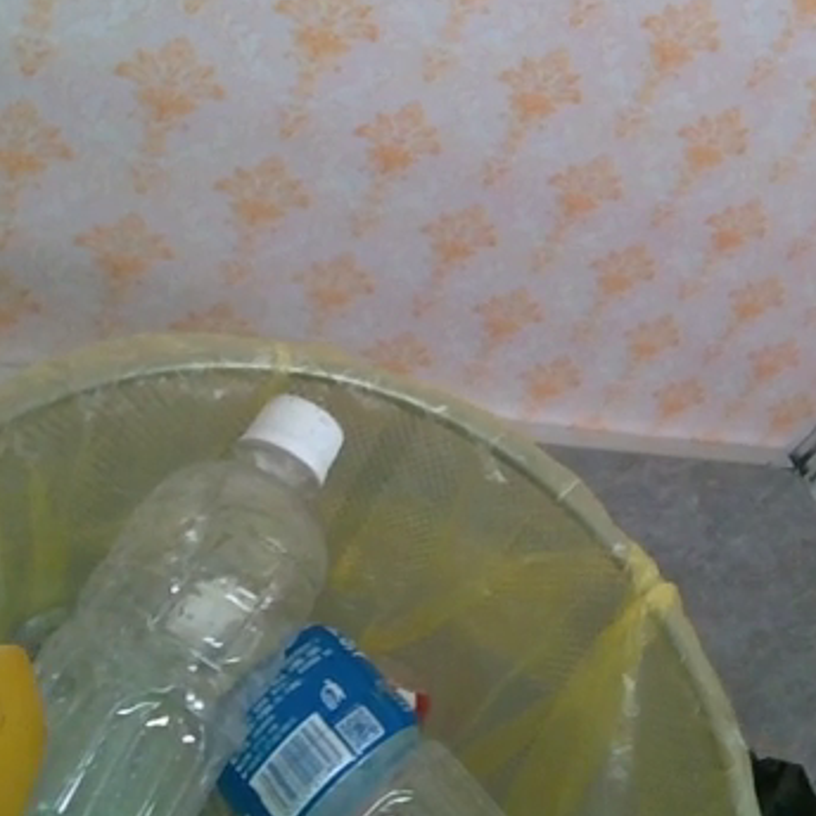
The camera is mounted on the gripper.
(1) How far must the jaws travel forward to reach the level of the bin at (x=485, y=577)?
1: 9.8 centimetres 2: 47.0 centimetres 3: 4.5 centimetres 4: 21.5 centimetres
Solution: 4
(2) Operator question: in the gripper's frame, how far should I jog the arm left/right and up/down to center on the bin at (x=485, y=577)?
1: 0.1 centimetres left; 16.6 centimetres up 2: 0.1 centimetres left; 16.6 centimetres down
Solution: 2
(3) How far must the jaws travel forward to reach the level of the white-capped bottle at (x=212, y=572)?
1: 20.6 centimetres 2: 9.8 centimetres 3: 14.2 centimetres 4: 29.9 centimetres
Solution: 3
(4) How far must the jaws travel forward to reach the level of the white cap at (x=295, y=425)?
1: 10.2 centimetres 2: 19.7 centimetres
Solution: 2
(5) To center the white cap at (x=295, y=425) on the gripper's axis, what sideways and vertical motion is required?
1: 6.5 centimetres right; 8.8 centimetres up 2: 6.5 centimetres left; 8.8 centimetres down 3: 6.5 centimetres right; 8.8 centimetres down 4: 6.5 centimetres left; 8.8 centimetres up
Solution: 2
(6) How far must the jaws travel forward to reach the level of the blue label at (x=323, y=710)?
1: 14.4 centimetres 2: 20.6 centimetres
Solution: 1
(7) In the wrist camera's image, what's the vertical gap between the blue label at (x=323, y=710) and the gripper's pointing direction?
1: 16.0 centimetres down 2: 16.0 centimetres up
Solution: 1
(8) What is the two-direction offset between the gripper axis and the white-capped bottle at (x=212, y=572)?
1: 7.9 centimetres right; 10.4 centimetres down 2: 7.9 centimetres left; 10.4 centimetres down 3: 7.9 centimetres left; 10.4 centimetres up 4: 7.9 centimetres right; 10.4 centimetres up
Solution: 2
